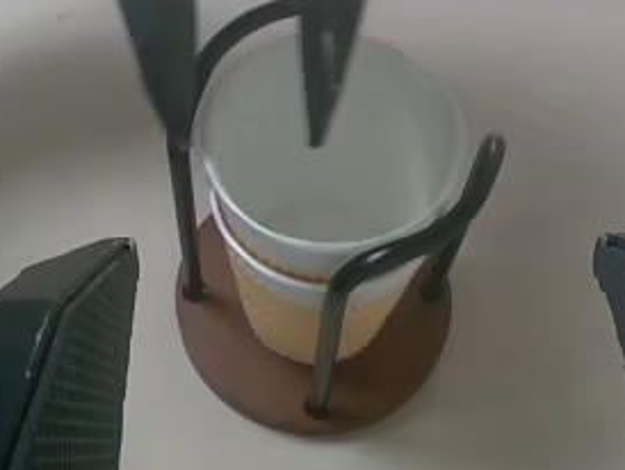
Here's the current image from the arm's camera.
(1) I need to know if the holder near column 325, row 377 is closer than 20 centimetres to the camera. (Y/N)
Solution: N.
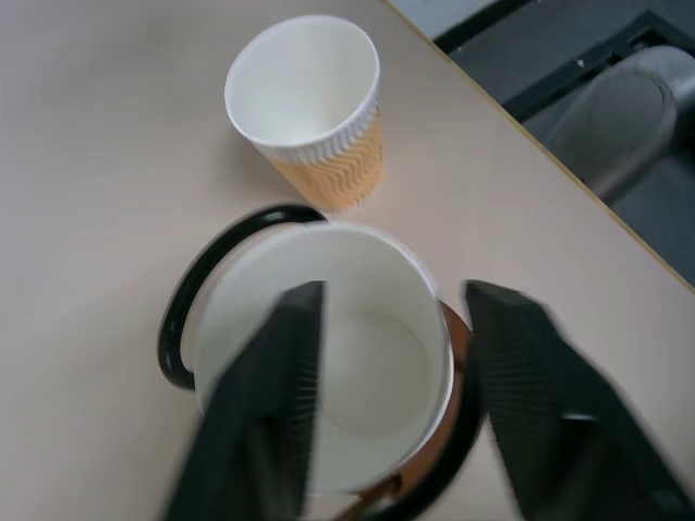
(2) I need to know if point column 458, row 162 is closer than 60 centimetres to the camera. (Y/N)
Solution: Y.
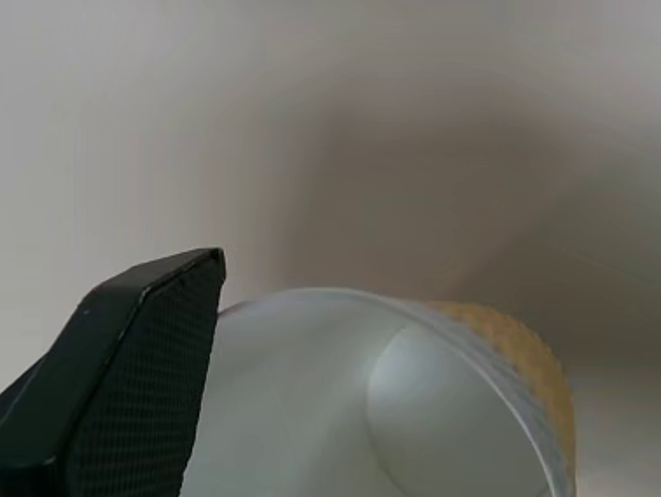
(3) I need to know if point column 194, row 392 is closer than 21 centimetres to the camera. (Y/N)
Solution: Y.
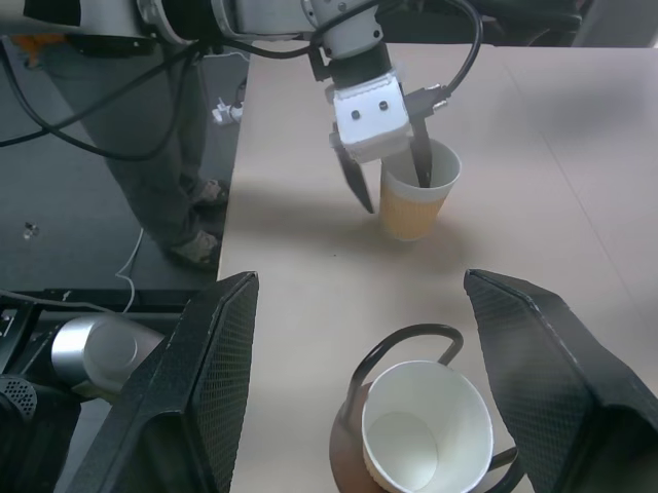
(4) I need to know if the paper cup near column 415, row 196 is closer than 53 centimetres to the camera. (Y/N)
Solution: Y.
